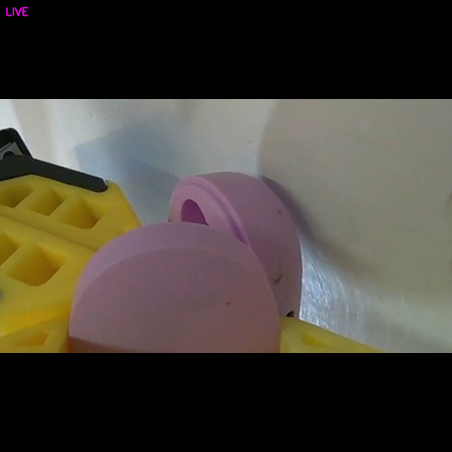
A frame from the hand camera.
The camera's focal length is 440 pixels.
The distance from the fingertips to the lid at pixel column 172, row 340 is 2 cm.
